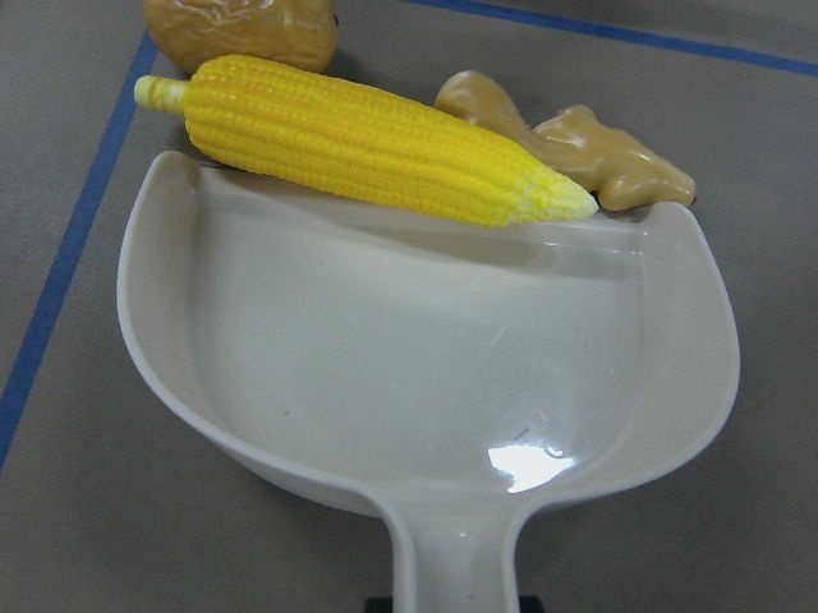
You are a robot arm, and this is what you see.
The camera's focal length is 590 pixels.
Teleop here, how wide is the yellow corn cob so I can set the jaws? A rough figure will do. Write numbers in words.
five centimetres

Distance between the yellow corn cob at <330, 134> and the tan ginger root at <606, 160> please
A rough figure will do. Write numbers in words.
thirteen centimetres

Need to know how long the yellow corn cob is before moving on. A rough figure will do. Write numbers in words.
twenty centimetres

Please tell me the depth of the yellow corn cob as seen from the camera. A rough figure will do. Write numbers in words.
twenty-four centimetres

